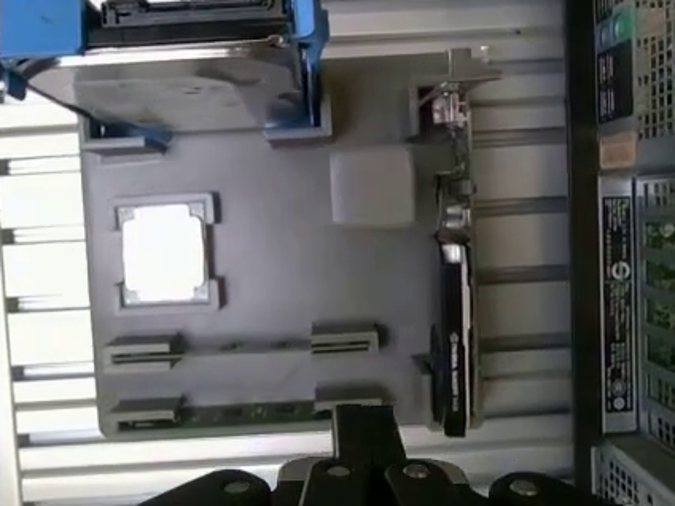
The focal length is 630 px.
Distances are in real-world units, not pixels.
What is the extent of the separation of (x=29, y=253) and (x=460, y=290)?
0.243 m

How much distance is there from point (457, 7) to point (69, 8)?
9.18 inches

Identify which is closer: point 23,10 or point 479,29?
point 23,10

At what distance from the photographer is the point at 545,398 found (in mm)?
372

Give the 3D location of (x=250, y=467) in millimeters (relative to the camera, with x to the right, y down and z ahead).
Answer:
(-51, 125, 367)

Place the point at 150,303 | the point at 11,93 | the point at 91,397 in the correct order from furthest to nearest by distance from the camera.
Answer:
the point at 91,397
the point at 150,303
the point at 11,93

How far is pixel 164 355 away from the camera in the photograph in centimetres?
32.7

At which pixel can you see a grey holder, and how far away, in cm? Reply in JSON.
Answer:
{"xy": [269, 296], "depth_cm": 35.0}

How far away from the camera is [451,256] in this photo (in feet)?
0.925

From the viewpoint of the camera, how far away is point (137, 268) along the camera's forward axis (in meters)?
0.334

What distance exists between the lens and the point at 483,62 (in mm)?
229

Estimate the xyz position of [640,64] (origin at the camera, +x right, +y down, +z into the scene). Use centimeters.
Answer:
(14.2, -8.9, 29.4)

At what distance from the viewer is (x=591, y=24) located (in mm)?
337

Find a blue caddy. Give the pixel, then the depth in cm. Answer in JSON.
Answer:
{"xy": [46, 24], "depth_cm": 18.9}

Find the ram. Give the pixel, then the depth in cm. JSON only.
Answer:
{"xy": [245, 411], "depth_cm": 34.7}

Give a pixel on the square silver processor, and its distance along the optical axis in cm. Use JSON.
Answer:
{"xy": [169, 253], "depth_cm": 33.4}

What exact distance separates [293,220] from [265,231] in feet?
0.056

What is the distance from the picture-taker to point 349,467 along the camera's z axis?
11.2 centimetres

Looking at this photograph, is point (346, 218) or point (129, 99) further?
point (129, 99)

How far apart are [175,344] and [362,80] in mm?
178

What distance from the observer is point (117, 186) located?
0.343 meters
